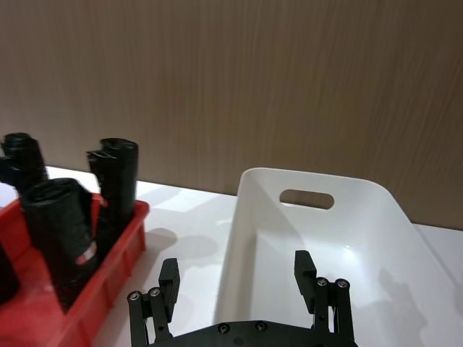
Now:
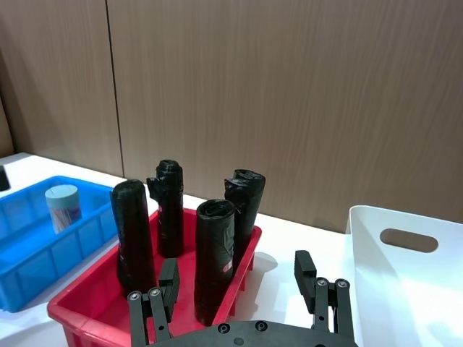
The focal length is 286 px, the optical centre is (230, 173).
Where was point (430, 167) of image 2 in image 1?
[328, 121]
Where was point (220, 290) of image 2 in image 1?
[81, 285]
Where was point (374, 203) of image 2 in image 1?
[279, 163]
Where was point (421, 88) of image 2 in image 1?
[313, 34]
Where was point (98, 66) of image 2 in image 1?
out of view
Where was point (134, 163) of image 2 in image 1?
hidden
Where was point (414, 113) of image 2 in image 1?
[309, 63]
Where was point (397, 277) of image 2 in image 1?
[300, 238]
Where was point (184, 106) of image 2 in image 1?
[58, 67]
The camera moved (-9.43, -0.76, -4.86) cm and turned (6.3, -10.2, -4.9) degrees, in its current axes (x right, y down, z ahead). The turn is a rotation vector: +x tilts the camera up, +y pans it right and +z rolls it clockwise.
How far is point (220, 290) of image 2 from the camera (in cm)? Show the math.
Same point in image 1: (81, 285)
Lens distortion: small
Without the rotation = (81, 285) rotated by (-6.3, 10.2, 4.9) degrees = (126, 302)
Shift in x = 126 − 220 = -94 px
Pixels from centre = 126 − 230 = -104 px
Depth = (focal length × move right − pixels from centre × move ahead) / shift = (286 × (-9.43) − (-104) × (-4.86)) / (-94) = (-2696.98 − 505.44) / (-94) = -3202.42 / (-94) = 34.1 cm
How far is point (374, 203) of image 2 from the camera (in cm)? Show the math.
Same point in image 1: (279, 163)
Lens distortion: small
Without the rotation = (279, 163) rotated by (-6.3, 10.2, 4.9) degrees = (333, 202)
Shift in x = 333 − 374 = -41 px
Pixels from centre = 333 − 230 = 103 px
Depth = (focal length × move right − pixels from centre × move ahead) / shift = (286 × (-9.43) − 103 × (-4.86)) / (-41) = (-2696.98 − (-500.58)) / (-41) = -2196.4 / (-41) = 53.6 cm
